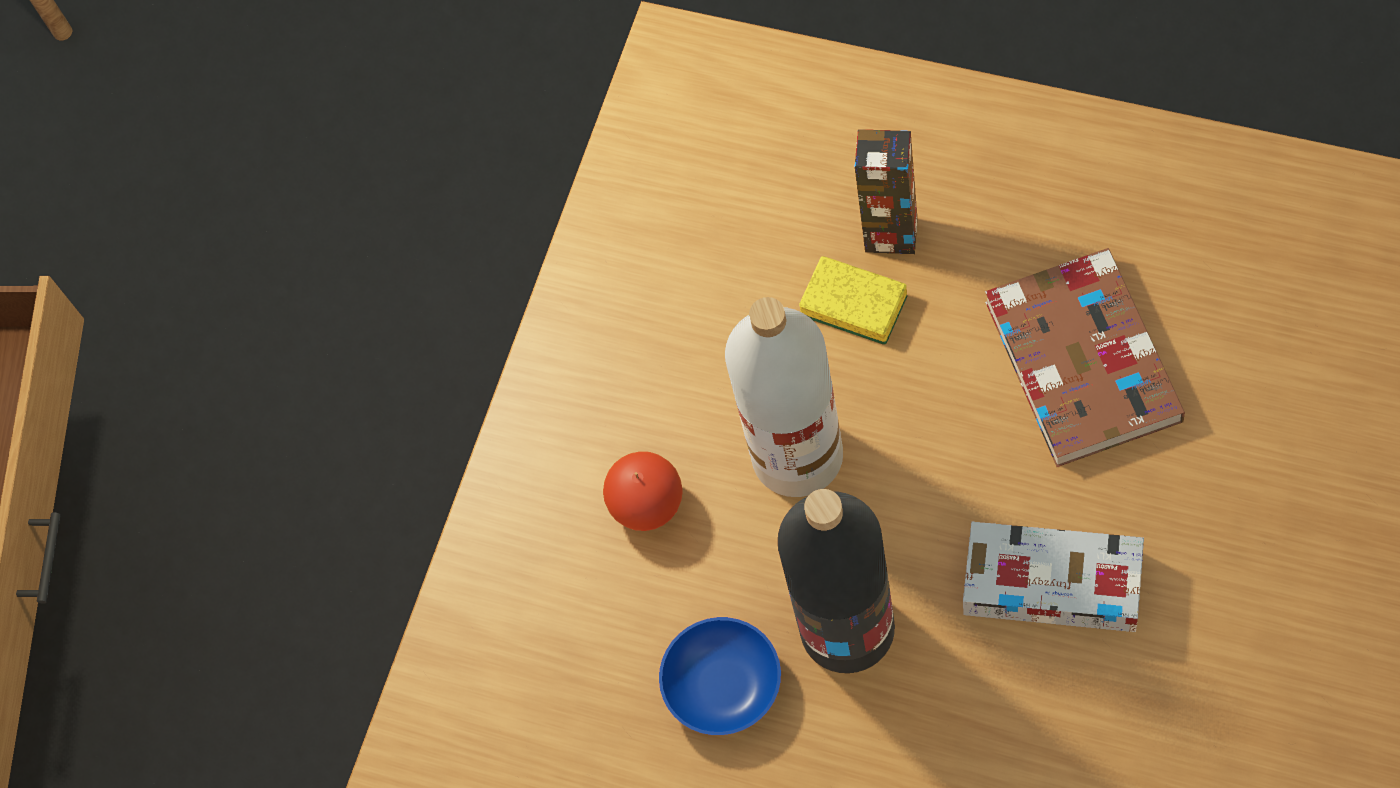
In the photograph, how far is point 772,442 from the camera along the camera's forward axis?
2183 millimetres

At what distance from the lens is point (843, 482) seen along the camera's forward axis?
7.550ft

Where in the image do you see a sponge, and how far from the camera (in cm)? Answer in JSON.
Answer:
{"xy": [853, 300], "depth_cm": 234.9}

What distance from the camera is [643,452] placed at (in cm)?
227.8

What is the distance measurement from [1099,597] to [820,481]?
284 mm

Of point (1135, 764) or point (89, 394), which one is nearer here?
point (1135, 764)

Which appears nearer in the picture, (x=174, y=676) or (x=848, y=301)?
(x=848, y=301)

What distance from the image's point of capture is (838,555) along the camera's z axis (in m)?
1.992

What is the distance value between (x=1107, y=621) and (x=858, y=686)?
233mm

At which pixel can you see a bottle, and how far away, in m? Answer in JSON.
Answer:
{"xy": [837, 580], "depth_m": 2.008}

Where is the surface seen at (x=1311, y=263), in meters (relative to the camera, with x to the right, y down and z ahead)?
(0.588, -0.126, 2.335)

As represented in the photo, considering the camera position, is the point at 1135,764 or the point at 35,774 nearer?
the point at 1135,764

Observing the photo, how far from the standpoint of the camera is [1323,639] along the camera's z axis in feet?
7.169

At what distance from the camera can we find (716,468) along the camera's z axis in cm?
232.3

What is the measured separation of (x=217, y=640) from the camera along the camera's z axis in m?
3.062

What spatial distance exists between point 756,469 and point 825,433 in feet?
0.373

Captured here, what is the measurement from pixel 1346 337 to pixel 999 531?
1.284 ft

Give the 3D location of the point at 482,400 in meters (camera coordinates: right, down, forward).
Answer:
(-0.283, 0.008, 3.154)

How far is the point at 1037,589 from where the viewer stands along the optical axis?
2.194 metres
